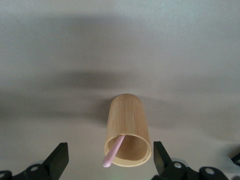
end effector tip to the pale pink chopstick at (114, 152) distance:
5.8 centimeters.
